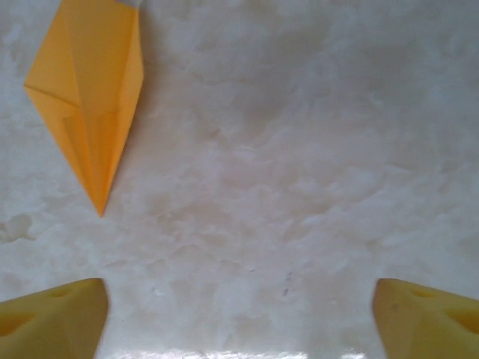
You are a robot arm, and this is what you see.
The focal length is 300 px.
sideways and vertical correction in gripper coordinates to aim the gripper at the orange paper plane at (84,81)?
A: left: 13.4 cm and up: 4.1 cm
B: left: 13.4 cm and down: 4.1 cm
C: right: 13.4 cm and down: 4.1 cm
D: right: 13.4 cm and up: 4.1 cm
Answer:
A
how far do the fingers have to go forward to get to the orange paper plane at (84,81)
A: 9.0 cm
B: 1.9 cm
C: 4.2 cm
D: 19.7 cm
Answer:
D
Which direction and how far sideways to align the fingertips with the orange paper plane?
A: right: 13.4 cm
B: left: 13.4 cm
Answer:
B
